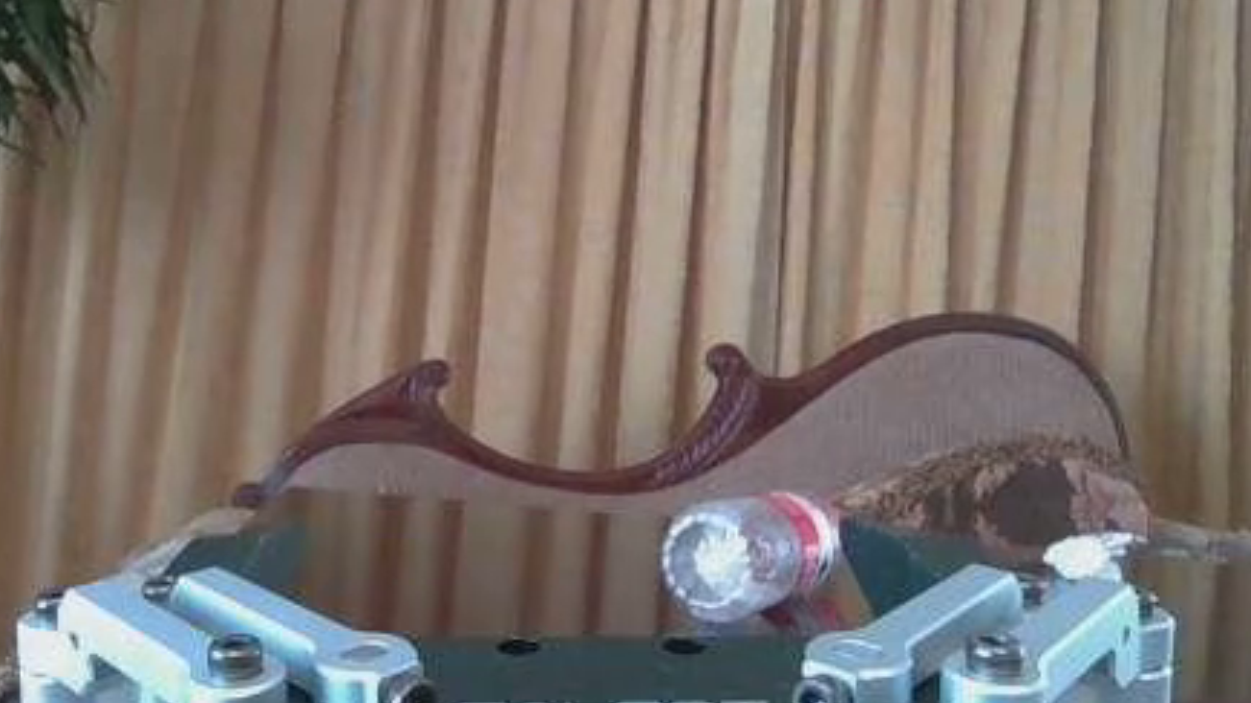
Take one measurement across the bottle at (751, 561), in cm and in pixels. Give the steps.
True size: about 6.0 cm
Edge pixels: (739, 499), (762, 612)
Size in pixels = sqrt((762 - 739)^2 + (612 - 499)^2) = 115 px
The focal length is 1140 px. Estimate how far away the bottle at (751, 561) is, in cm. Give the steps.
Depth = focal length * true size / size in pixels = 1140 * 6.0 / 115 = 59.5 cm
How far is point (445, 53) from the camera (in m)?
2.713
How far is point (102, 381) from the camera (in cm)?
261.6
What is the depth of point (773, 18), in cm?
271.8
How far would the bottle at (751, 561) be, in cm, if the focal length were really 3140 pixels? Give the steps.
Depth = focal length * true size / size in pixels = 3140 * 6.0 / 115 = 163.8 cm
